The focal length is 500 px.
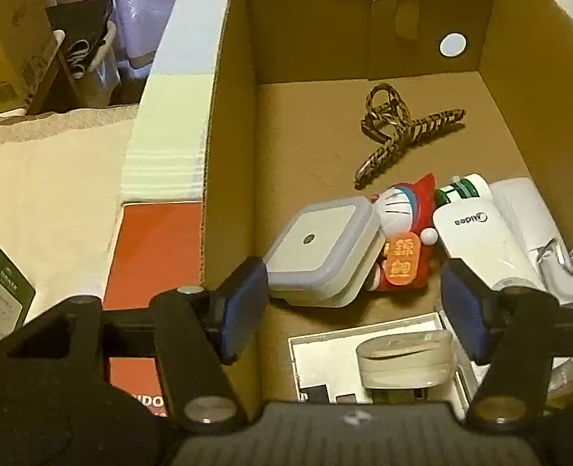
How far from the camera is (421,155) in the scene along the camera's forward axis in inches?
14.19

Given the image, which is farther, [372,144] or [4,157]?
[4,157]

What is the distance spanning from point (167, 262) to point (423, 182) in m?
0.18

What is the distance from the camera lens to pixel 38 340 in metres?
0.09

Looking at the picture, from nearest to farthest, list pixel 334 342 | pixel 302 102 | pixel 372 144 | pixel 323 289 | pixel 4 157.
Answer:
1. pixel 323 289
2. pixel 334 342
3. pixel 372 144
4. pixel 302 102
5. pixel 4 157

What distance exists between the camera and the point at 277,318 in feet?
0.96

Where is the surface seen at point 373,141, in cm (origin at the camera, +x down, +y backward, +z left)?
(-7.0, -37.3, -6.7)

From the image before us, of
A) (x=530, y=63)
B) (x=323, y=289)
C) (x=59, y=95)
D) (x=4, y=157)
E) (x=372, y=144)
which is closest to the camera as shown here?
(x=323, y=289)

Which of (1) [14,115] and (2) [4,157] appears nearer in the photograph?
(2) [4,157]

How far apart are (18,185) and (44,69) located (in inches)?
17.19

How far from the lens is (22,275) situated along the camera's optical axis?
60.4 centimetres

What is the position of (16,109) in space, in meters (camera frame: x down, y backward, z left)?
(-0.236, -0.938, 0.595)

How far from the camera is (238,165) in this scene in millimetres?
278

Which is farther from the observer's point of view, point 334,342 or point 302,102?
point 302,102

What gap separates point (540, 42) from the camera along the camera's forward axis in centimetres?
28.8

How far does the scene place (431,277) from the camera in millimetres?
296

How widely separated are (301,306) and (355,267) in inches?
1.84

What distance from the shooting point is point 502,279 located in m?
0.24

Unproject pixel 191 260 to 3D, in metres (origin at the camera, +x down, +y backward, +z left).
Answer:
(0.020, -0.333, 0.064)

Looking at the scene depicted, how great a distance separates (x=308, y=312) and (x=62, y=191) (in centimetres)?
59.8

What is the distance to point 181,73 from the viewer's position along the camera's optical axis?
0.44 meters

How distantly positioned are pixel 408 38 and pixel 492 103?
9.2 centimetres

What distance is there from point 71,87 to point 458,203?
1.23 metres
